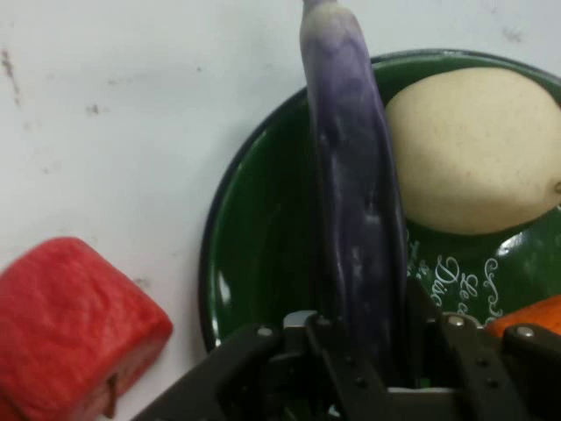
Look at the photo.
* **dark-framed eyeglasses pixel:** Dark-framed eyeglasses not visible.
* **the purple eggplant near <355, 220> depth (from camera):** 0.164 metres.
* **pixel <408, 64> range from camera:** 0.260 metres.
